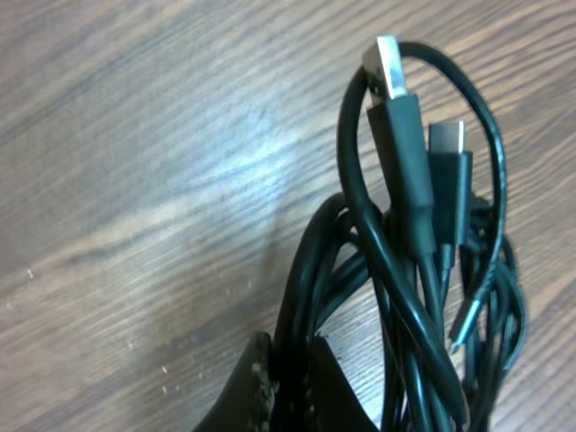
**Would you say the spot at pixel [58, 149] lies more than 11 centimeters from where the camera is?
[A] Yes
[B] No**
A

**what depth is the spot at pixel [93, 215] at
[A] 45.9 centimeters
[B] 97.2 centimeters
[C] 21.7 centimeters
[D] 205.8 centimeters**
C

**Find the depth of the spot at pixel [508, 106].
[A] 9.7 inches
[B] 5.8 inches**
A

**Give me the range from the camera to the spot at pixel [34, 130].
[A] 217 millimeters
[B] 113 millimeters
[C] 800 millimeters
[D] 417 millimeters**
A

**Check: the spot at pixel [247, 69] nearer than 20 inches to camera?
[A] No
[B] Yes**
B

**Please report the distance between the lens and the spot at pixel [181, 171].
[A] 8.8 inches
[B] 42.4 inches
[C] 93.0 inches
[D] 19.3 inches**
A

